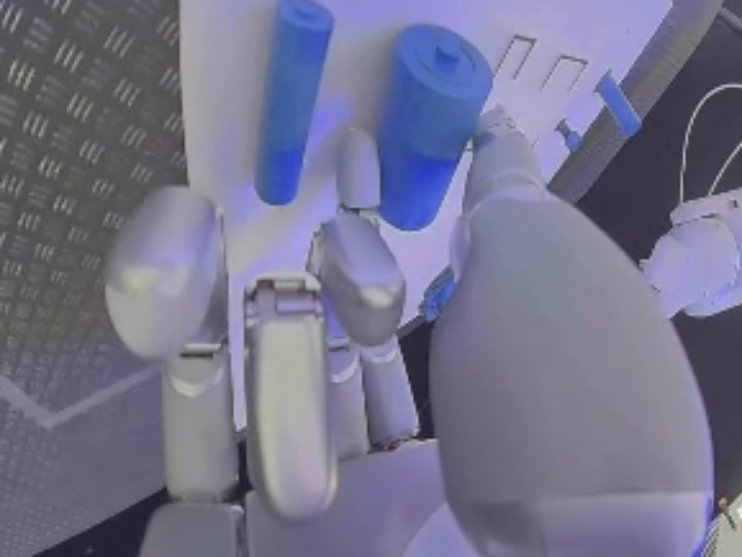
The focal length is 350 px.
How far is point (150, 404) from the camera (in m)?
0.17
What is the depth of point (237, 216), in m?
0.11
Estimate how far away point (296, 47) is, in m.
0.07
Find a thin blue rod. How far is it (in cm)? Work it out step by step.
Position in the image: (291, 96)
Opposite edges: (275, 205), (306, 2)
Size in the image = √((306 − 275)² + (205 − 2)²) = 205 px
Actual size ≈ 4.7 cm
Depth = focal length × actual size / size in the image = 350 × 4.7 / 205 = 8.0 cm
